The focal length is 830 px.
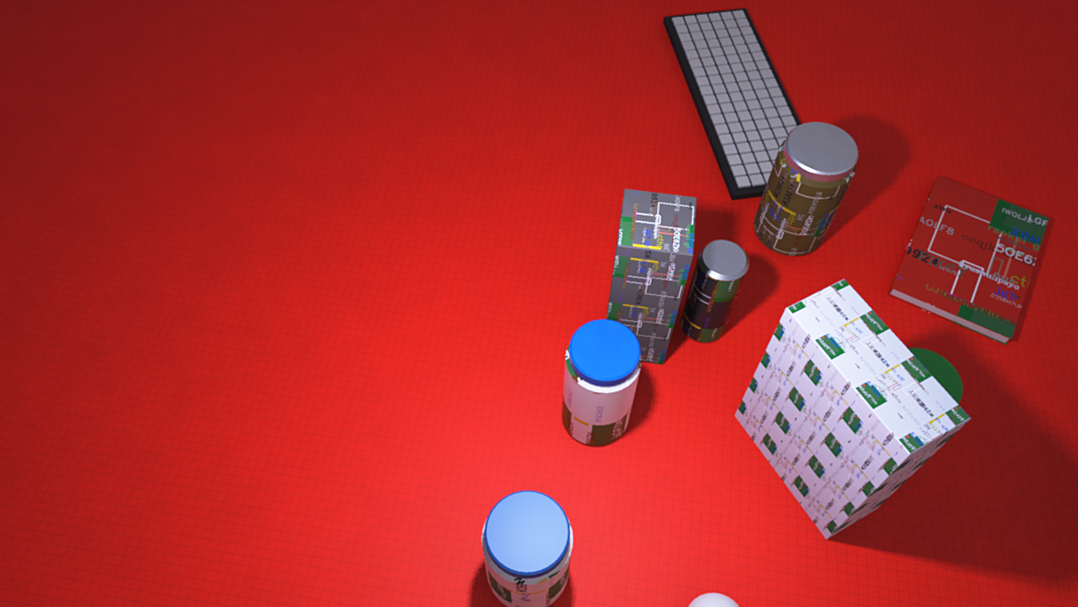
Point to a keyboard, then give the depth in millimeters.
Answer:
(734,95), 1159 millimeters

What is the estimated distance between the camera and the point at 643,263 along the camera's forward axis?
787 mm

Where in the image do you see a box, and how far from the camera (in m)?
[844,408], 0.707 m

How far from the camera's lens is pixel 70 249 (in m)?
1.024

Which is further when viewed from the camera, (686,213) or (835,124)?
(835,124)

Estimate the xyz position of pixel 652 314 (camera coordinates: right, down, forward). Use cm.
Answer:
(11.8, 1.2, 85.9)

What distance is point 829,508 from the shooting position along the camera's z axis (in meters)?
0.801

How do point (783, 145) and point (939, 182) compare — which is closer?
point (783, 145)

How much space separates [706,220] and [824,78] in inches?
13.13

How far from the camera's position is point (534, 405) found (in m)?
0.913

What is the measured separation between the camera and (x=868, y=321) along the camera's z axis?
717 millimetres

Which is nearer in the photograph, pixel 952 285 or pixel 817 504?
pixel 817 504

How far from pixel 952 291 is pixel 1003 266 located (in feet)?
0.264

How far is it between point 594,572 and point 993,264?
0.619 meters

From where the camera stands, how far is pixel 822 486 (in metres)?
0.796

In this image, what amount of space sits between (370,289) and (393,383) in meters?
0.134

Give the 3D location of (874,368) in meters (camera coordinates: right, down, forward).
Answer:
(0.281, 0.054, 0.692)

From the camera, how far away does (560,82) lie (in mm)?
1194

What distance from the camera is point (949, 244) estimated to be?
102.1cm
